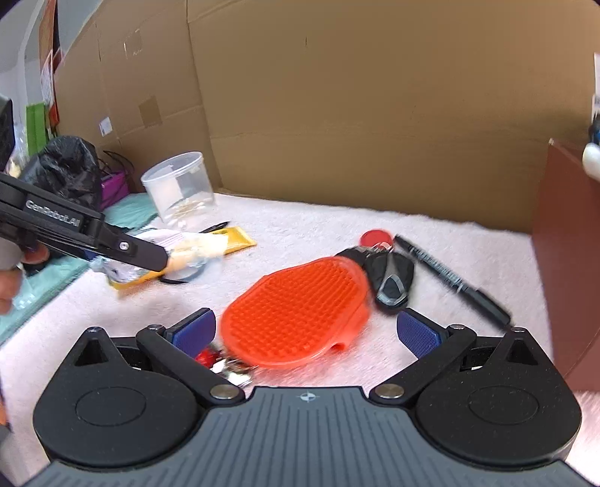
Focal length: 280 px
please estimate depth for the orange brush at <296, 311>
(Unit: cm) 18.3 centimetres
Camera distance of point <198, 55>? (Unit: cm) 35.1 centimetres
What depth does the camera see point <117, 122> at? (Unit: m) 0.530 metres
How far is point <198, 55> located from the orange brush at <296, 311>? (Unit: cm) 41.7 centimetres
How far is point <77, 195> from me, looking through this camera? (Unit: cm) 39.5 centimetres
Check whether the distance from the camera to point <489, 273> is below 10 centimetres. No
